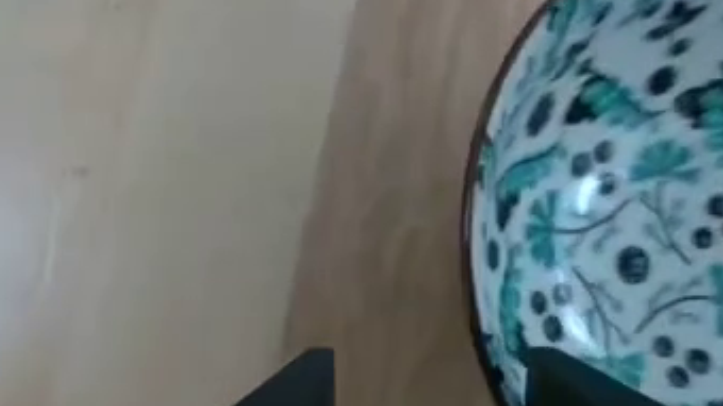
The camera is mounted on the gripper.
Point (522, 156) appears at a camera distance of 15 cm.
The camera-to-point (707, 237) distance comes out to 17 cm.
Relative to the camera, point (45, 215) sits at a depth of 14 cm.
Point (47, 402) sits 14 cm from the camera.
